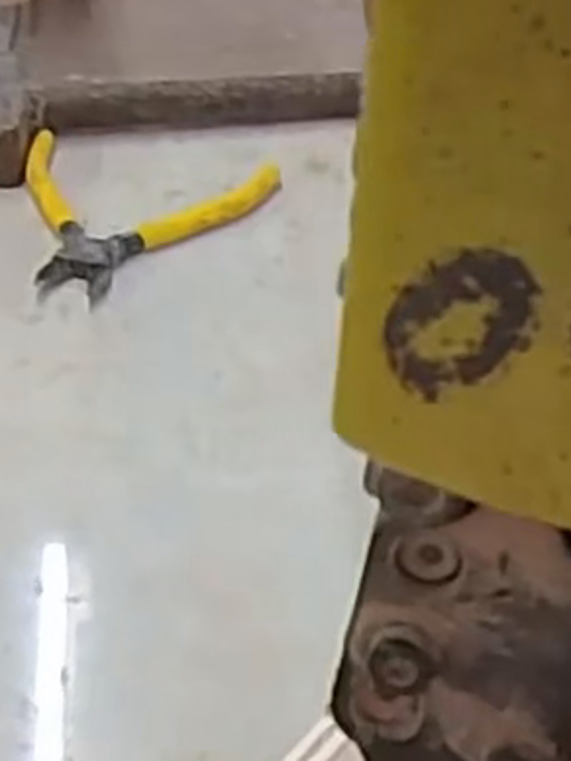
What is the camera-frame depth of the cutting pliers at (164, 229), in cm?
50.6
